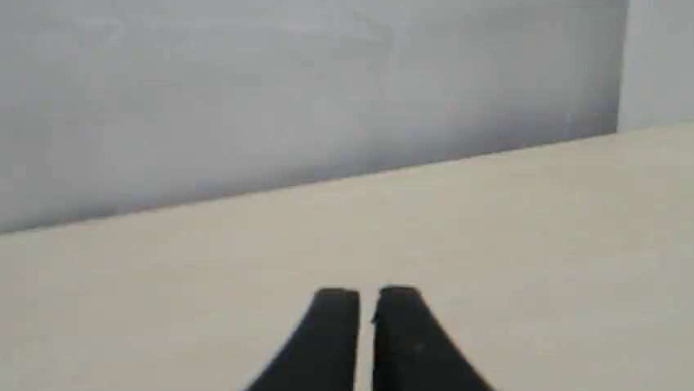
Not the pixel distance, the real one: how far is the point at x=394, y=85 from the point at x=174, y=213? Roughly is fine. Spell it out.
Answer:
two hundred fifty-four millimetres
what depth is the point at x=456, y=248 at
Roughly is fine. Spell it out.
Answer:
five hundred eighty-four millimetres
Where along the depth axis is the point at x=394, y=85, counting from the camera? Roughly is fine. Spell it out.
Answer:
seven hundred twenty-five millimetres
